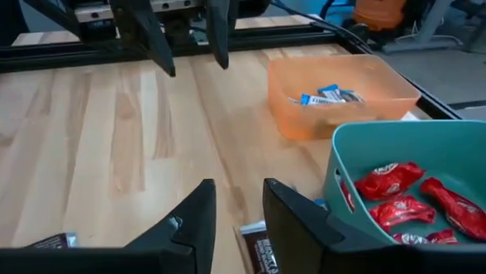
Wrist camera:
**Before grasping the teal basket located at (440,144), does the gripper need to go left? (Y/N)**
N

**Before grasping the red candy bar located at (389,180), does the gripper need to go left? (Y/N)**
N

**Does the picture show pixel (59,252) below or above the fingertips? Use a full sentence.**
Pixel (59,252) appears below the fingertips in the picture.

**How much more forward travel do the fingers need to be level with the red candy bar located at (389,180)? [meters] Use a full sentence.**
The forward offset of the red candy bar located at (389,180) from the gripper's fingertips along the gripper's pointing direction is 0.178 m.

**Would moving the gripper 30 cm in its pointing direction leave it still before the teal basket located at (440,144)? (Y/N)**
N

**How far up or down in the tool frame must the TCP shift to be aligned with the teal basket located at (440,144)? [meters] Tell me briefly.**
Move 0.049 m down.

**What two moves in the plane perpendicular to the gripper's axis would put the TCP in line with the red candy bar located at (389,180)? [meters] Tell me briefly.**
It's 0.182 m to the right and 0.087 m down.

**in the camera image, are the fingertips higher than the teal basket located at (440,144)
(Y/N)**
N.

